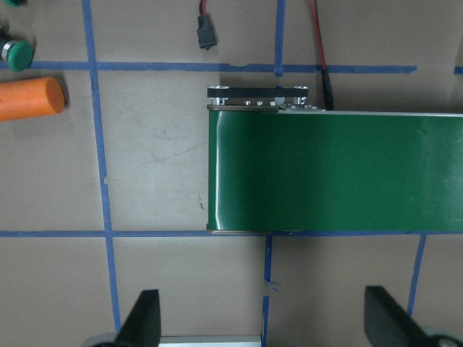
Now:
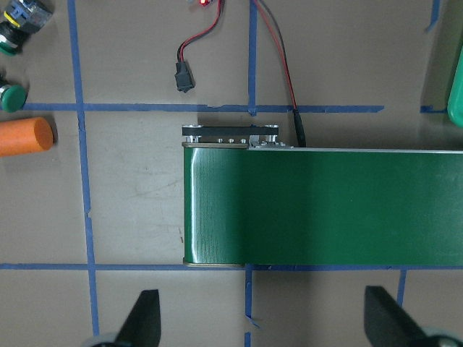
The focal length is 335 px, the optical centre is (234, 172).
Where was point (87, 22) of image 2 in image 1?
out of view
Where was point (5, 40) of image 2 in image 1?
out of view
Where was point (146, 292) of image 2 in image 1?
on the gripper
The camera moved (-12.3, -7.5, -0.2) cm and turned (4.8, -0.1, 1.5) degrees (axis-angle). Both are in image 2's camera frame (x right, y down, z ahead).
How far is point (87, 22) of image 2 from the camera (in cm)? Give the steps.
In image 1: out of view, so can't triangulate
Depth ≈ 42.2 cm
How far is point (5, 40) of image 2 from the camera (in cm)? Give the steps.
In image 1: out of view, so can't triangulate
Depth ≈ 40.5 cm
